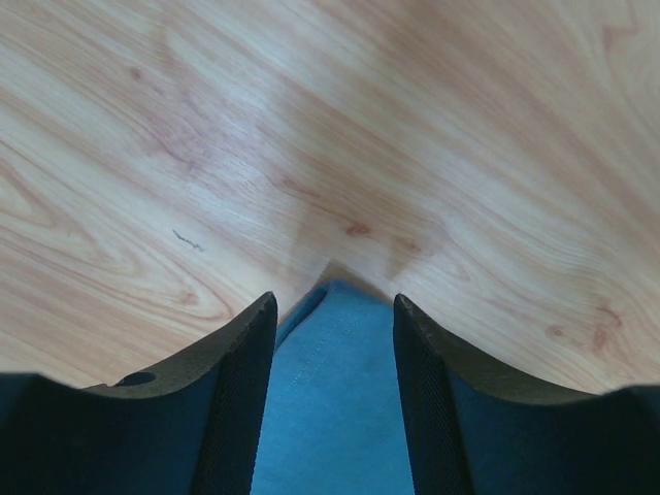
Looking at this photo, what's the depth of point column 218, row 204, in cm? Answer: about 15.0 cm
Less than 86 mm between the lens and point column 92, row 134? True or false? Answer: false
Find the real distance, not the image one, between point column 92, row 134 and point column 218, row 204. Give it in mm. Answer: about 49 mm
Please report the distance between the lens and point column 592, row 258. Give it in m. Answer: about 0.154 m
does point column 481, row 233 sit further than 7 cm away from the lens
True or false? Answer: true
